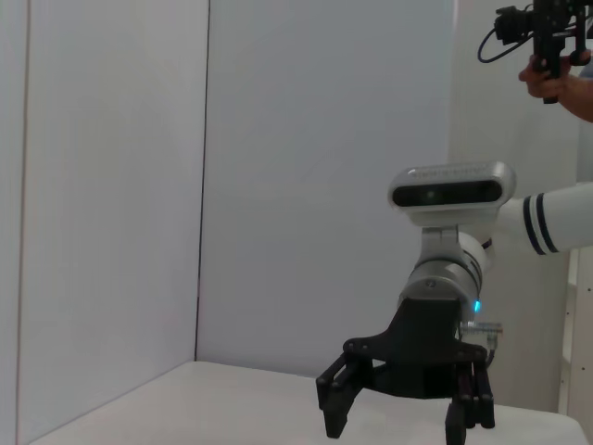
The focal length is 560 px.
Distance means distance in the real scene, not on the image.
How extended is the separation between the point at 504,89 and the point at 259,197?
903 mm

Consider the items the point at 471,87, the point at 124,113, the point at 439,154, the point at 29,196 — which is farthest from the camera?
the point at 471,87

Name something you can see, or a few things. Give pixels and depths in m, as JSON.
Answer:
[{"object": "bench", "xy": [214, 408], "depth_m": 0.751}]

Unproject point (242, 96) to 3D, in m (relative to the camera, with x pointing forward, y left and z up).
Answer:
(0.900, 0.076, 0.205)

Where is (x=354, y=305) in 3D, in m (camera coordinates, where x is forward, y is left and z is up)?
(0.893, -0.102, -0.127)

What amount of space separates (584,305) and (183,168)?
1188 mm

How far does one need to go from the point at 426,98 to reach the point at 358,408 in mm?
456

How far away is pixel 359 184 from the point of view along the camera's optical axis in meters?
0.874

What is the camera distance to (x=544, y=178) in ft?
4.905

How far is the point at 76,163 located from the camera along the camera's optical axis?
0.638m

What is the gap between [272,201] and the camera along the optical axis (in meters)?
0.908

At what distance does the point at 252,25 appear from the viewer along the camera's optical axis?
2.894 feet

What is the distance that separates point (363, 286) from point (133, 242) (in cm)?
35.7

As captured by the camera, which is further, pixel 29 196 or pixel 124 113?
pixel 124 113

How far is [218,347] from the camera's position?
955mm

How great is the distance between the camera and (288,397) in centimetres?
80.7

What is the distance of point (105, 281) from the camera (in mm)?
709
